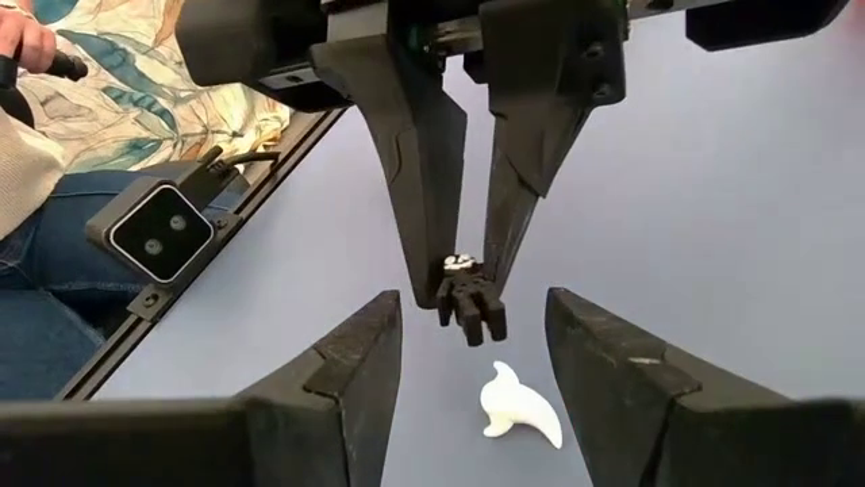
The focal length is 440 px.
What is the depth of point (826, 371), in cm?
15.0
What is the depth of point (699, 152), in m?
0.226
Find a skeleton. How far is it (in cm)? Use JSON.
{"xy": [472, 314], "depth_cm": 10.7}
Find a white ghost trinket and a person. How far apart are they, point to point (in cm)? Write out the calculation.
White ghost trinket: pixel (521, 407), depth ≈ 16.2 cm
Person: pixel (54, 203), depth ≈ 55.0 cm
Offset in the image plane ≈ 51.8 cm
Depth offset = 55.0 - 16.2 = 38.8 cm
Distance = √(offset in the image plane² + depth offset²) = √(51.8² + 38.8²) = 64.7 cm
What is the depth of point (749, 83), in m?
0.248
